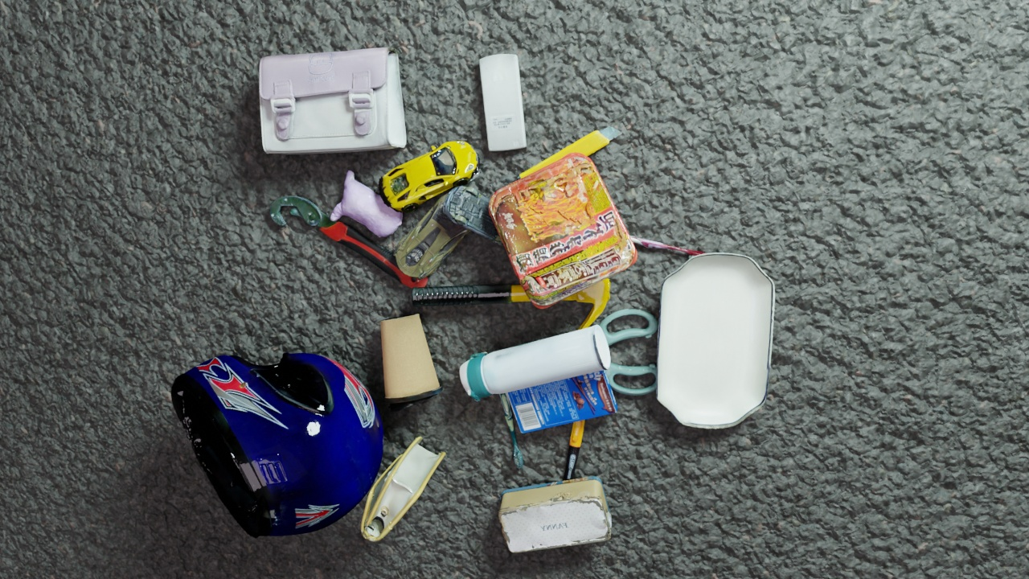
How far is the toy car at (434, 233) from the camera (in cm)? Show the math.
Edge pixels: (458, 188), (395, 256)
True size across the view ≈ 14.0 cm
Apparent size = √((458 − 395)² + (256 − 188)²) = 93 px
Focal length ≈ 740 px
Distance = focal length × true size ÷ apparent size = 740 × 14.0 ÷ 93 = 111.4 cm
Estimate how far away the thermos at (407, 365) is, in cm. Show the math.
Edge pixels: (396, 317), (415, 401)
True size across the view ≈ 13.2 cm
Apparent size = √((415 − 396)² + (401 − 317)²) = 86 px
Distance = focal length × true size ÷ apparent size = 740 × 13.2 ÷ 86 = 113.6 cm
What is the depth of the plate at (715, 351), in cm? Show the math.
Edge pixels: (721, 253), (709, 428)
True size across the view ≈ 25.6 cm
Apparent size = √((721 − 709)² + (428 − 253)²) = 175 px
Distance = focal length × true size ÷ apparent size = 740 × 25.6 ÷ 175 = 108.3 cm
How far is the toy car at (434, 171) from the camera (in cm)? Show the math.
Edge pixels: (382, 197), (475, 151)
True size across the view ≈ 15.3 cm
Apparent size = √((475 − 382)² + (197 − 151)²) = 104 px
Distance = focal length × true size ÷ apparent size = 740 × 15.3 ÷ 104 = 108.9 cm
